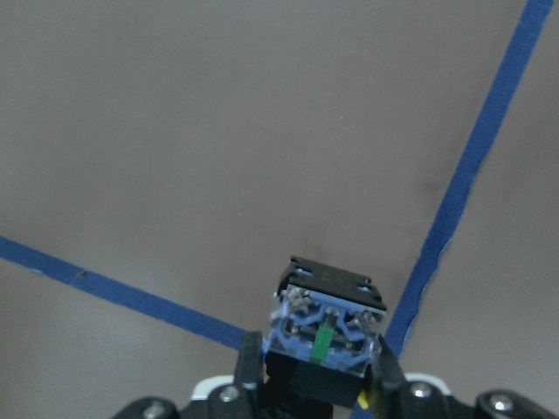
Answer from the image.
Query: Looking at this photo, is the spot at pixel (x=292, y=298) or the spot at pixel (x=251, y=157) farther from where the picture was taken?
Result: the spot at pixel (x=251, y=157)
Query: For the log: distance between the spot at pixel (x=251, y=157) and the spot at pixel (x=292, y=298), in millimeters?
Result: 67 mm
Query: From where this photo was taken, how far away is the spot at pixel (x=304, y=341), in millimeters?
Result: 133 mm
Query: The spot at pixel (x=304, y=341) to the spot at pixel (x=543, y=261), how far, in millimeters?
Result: 109 mm
